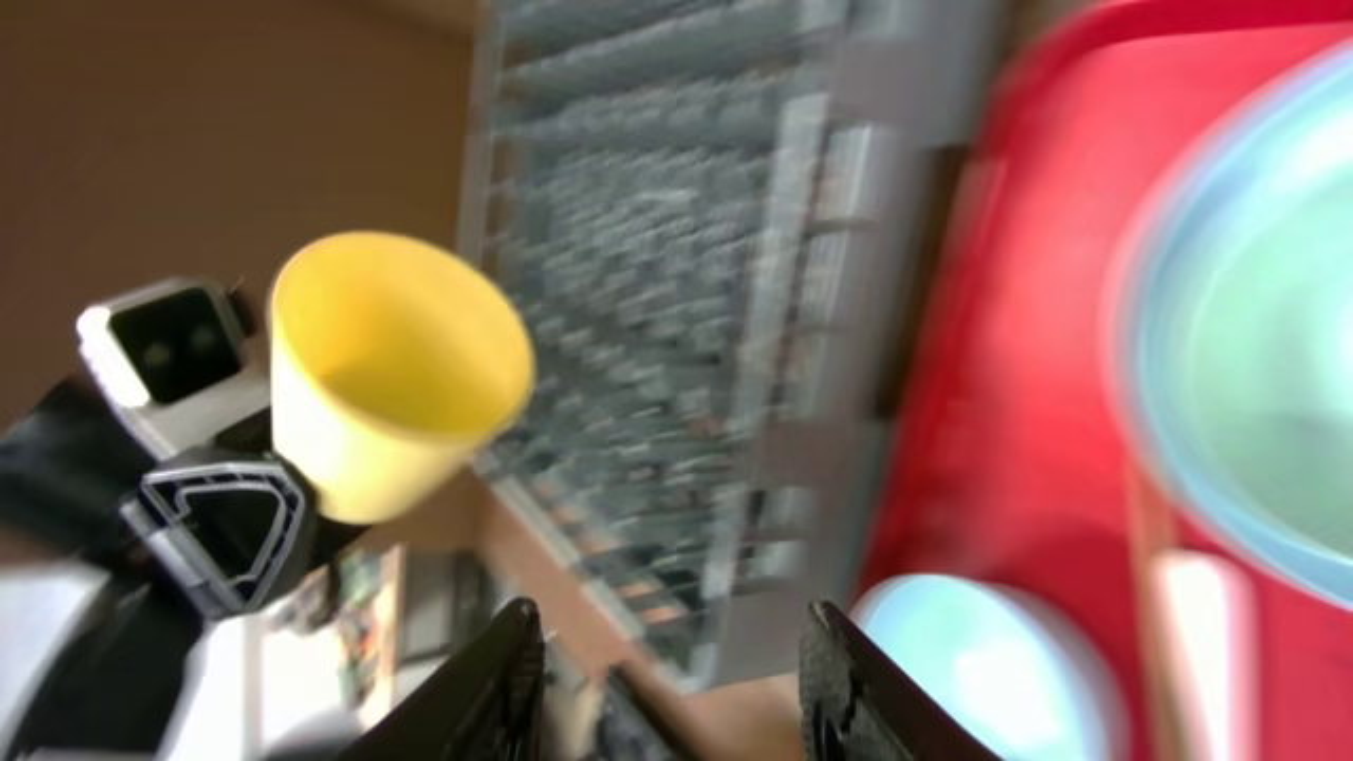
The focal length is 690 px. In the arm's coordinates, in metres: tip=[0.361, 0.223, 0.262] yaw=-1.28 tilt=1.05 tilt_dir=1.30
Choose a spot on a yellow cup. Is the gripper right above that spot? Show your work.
Yellow cup: at (402, 345)
Spot straight below the gripper: (1281, 503)
Offset right in the image: about -0.159 m
Offset up in the image: about 0.053 m
Image right, in the arm's axes = (cos(yaw), sin(yaw)) = (cos(-1.28), sin(-1.28)) = (0.287, -0.958)
Image up, in the arm's axes = (-sin(yaw), cos(yaw)) = (0.958, 0.287)
Move = offset right * image right + offset up * image up = -0.159 * (0.287, -0.958) + 0.053 * (0.958, 0.287) = (0.005, 0.168) m
New position = tip + move = (0.361, 0.223) + (0.005, 0.168) = (0.366, 0.391) m
Distance to move = sqrt(0.005^2 + 0.168^2) = 0.168 m
Lined up (within 0.02 m)? 0.168 >= 0.02, so no
